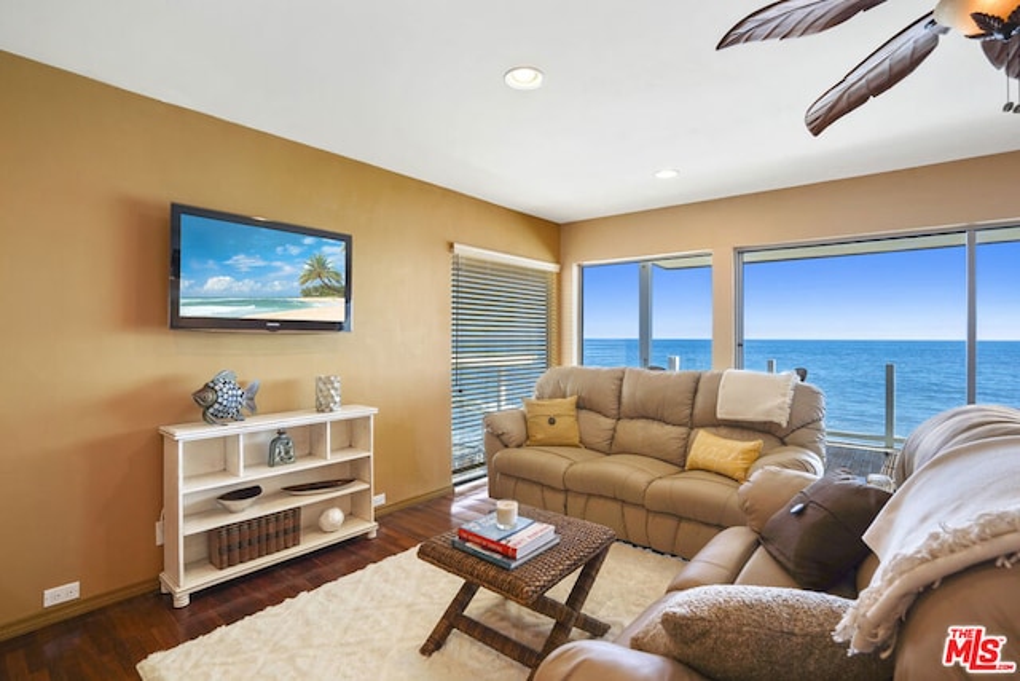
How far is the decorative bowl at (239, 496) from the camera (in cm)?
267.0
